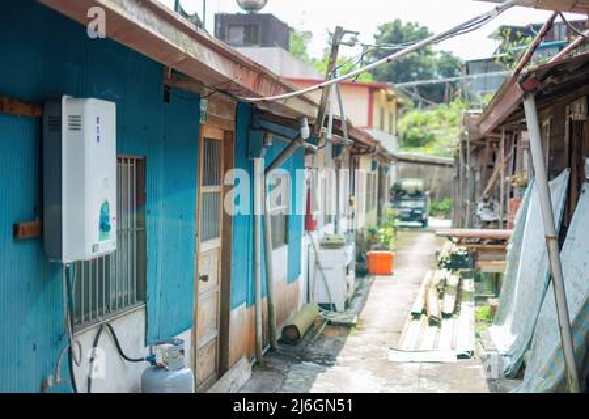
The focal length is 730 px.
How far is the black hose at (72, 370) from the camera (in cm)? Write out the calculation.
Endpoints: (69, 342), (74, 393)
True size ≈ 29.4 cm
Apparent size = √((74 - 69)² + (393 - 342)²) = 51 px
Depth = focal length × true size / apparent size = 730 × 29.4 / 51 = 420.8 cm
